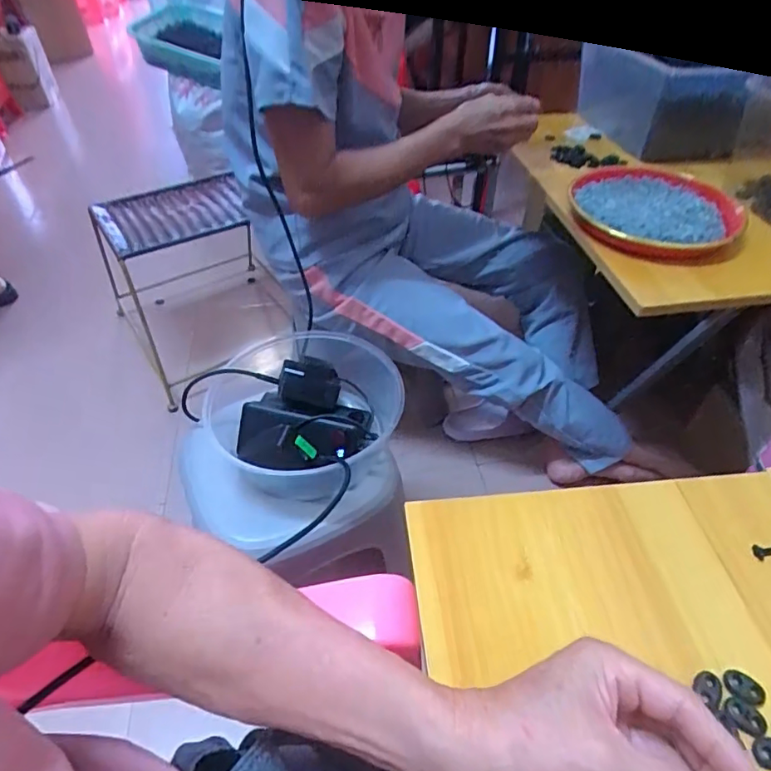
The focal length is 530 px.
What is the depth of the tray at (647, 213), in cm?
74.2
